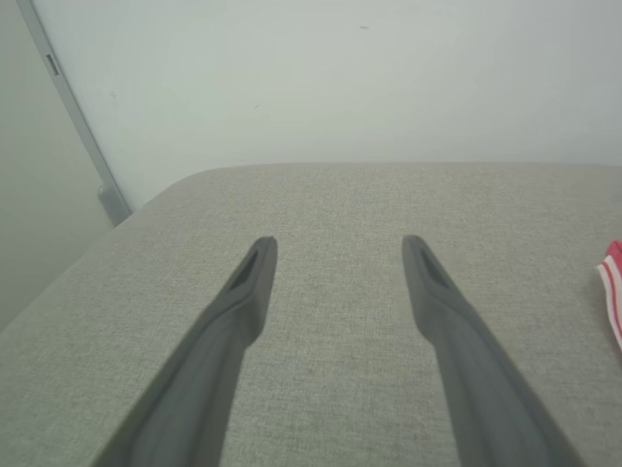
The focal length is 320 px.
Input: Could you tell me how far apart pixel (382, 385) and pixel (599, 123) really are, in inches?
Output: 23.7 inches.
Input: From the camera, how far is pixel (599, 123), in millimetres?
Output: 466 millimetres.
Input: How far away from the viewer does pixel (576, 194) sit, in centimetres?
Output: 30.0 centimetres.
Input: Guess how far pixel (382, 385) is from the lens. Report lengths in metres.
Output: 0.183 metres.
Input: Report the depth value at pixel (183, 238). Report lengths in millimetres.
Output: 343 millimetres.
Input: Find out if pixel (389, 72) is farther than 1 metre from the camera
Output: No.
